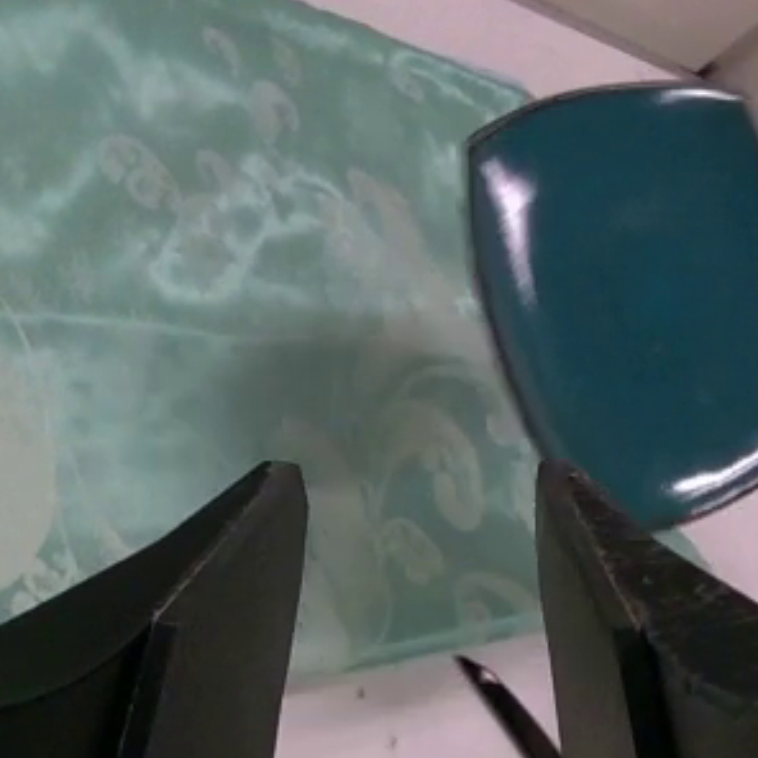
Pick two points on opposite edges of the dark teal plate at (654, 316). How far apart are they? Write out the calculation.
Real size ≈ 18.2 cm
Edges: (579, 93), (717, 506)
Apparent size = sqrt((717 - 579)^2 + (506 - 93)^2) = 435 px
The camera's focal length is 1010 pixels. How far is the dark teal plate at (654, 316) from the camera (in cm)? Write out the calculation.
Distance from the camera = focal length * real size / apparent size = 1010 * 18.2 / 435 = 42.3 cm
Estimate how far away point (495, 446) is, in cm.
55.3
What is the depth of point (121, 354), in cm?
41.8
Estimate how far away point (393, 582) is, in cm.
46.3
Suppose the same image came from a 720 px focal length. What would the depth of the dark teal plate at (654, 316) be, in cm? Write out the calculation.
Distance from the camera = focal length * real size / apparent size = 720 * 18.2 / 435 = 30.1 cm
